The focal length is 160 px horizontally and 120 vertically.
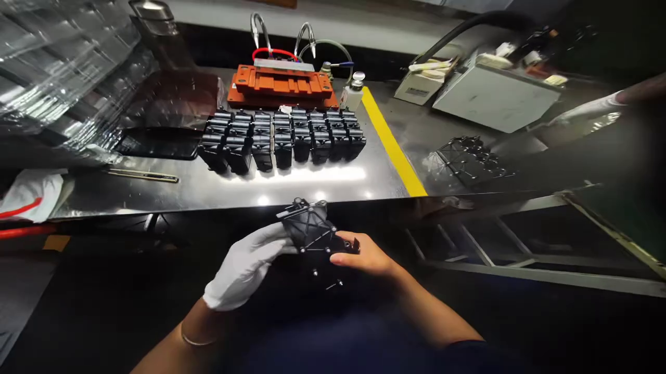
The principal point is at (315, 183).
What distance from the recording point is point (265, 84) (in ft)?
1.464

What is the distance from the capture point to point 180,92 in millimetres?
476

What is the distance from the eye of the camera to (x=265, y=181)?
0.468 metres

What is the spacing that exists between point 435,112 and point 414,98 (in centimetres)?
11.1

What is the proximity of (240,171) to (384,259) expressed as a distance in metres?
0.364

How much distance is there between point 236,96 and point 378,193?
1.795 ft

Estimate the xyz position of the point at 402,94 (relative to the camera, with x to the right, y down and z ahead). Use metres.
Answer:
(0.336, -0.459, 0.633)

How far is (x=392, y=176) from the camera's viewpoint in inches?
17.63

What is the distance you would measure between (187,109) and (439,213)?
1.190 meters

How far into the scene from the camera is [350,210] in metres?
1.423

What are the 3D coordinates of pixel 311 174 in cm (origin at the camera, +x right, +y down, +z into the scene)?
(-1.1, -4.0, 49.7)

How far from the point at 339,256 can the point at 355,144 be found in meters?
0.314

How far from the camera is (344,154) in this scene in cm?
41.6

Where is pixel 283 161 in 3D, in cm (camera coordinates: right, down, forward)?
(-7.6, -7.0, 38.4)

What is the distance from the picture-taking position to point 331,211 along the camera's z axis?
5.055ft

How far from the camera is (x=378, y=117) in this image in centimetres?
55.1

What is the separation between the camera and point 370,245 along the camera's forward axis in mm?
267
